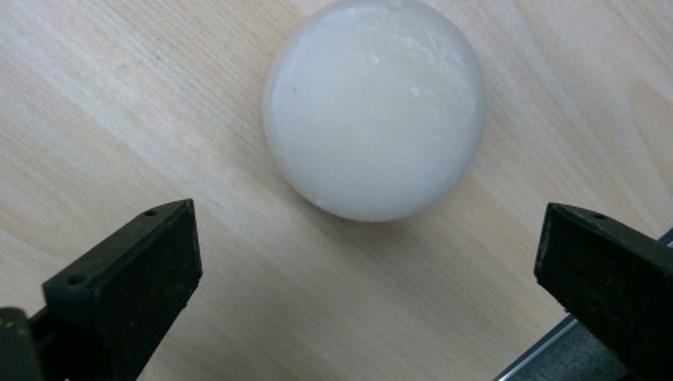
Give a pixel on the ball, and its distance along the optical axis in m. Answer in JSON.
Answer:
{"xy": [375, 108], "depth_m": 0.094}

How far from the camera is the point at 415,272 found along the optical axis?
0.484 ft

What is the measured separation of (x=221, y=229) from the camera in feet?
0.47

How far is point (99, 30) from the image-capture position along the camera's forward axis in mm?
123

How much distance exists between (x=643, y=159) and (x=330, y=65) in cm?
13.2

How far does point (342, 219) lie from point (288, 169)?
47 millimetres

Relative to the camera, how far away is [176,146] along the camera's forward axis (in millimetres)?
134

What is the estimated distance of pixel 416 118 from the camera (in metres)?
0.10

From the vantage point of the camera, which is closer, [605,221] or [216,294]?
[605,221]

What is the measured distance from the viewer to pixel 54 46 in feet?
0.41

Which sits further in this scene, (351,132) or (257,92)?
(257,92)

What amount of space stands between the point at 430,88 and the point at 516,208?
0.08 m

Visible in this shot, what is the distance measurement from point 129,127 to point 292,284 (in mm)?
91

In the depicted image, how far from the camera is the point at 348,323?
0.15 metres

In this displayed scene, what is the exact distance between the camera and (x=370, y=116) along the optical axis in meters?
0.10

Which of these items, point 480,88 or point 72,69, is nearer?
point 480,88

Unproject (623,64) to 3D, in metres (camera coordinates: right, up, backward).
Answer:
(0.106, 0.047, -0.127)

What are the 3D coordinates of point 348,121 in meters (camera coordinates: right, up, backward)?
(0.003, 0.019, -0.095)
